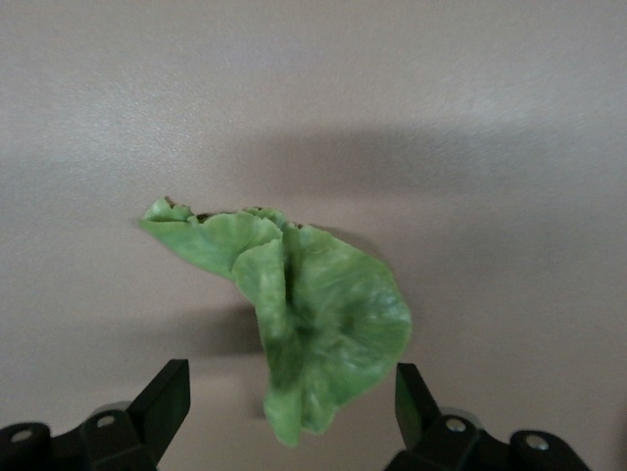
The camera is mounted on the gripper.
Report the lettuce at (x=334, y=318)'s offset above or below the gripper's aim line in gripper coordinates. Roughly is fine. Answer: 0.02 m up
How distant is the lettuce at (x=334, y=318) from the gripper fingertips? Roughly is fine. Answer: 0.04 m
